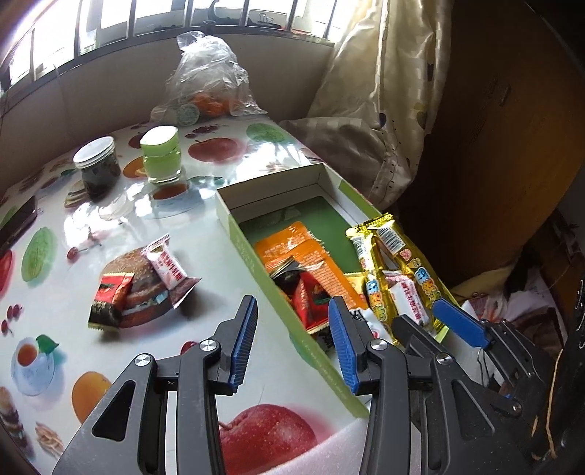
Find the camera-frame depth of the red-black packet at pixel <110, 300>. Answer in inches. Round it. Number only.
6
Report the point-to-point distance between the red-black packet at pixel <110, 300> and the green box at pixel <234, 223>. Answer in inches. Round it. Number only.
5
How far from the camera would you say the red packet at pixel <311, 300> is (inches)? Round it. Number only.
6
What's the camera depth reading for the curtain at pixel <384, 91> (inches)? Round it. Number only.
17
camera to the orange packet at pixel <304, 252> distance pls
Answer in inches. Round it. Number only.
8
